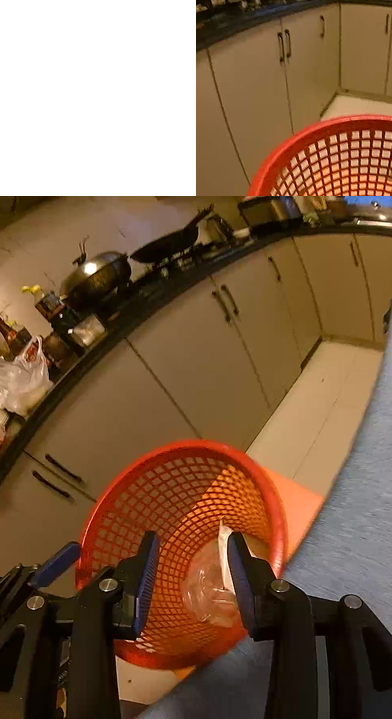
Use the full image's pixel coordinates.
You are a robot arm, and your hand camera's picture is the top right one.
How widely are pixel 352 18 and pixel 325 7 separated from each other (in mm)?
296

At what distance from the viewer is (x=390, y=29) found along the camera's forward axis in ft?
4.495

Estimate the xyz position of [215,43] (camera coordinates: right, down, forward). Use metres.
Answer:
(-0.223, -0.162, 0.604)

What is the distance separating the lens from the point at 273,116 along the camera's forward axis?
37.38 inches

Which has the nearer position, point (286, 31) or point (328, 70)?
point (286, 31)

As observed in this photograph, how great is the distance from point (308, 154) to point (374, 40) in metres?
1.421

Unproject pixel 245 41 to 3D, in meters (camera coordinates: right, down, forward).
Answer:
(-0.161, -0.191, 0.721)

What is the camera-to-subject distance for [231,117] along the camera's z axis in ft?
2.332

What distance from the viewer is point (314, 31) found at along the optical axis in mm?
1186

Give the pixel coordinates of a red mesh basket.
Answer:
[325, 157]

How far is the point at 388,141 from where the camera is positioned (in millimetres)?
225

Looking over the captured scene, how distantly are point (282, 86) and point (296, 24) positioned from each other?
0.956 ft

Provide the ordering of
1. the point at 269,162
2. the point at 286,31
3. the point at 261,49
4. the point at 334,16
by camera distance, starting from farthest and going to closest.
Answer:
the point at 334,16
the point at 286,31
the point at 261,49
the point at 269,162

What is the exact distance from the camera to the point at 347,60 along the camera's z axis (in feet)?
5.366

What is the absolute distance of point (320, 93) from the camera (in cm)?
141.7

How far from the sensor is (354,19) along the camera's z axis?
145.6cm

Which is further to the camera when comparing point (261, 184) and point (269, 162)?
point (269, 162)

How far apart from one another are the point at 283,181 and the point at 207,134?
487 millimetres
